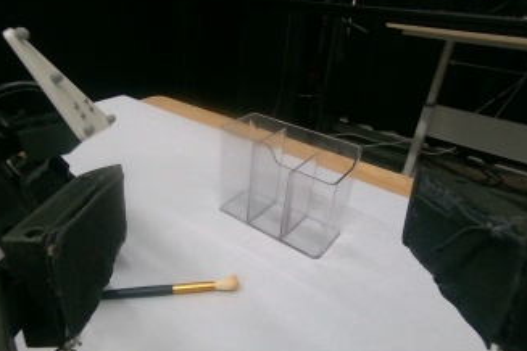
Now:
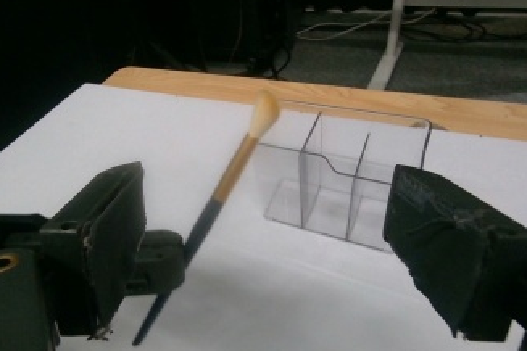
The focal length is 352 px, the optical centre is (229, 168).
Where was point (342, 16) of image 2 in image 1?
[371, 133]
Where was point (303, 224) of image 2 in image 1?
[249, 221]
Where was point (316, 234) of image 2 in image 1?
[257, 231]
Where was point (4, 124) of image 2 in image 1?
hidden
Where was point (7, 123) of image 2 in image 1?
hidden
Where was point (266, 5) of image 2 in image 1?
[304, 102]
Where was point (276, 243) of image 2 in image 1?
[221, 228]
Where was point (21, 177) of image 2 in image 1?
hidden
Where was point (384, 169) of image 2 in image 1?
[324, 187]
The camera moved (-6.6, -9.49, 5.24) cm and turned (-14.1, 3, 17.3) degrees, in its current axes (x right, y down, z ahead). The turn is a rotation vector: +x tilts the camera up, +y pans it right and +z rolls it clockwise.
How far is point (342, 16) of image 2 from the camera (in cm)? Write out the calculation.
Match in image 1: (371, 133)
Lens distortion: small
With the camera's turn undone = (371, 133) rotated by (14.1, -3, -17.3) degrees = (328, 3)
Disparity in x = 328 − 342 = -14 px
Pixels from centre = 328 − 229 = 99 px
Depth = (focal length × move right − pixels from centre × move ahead) / disparity = (352 × (-6.6) − 99 × 5.24) / (-14) = (-2323.2 − 518.76) / (-14) = -2841.96 / (-14) = 203.0 cm
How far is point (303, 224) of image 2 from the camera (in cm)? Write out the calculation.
Match in image 1: (249, 221)
Lens distortion: small
With the camera's turn undone = (249, 221) rotated by (14.1, -3, -17.3) degrees = (232, 130)
Disparity in y = 130 − 224 = -94 px
Pixels from centre = 130 − 168 = -38 px
Depth = (focal length × move down − pixels from centre × move ahead) / disparity = (352 × (-9.49) − (-38) × 5.24) / (-94) = (-3340.48 − (-199.12)) / (-94) = -3141.36 / (-94) = 33.4 cm
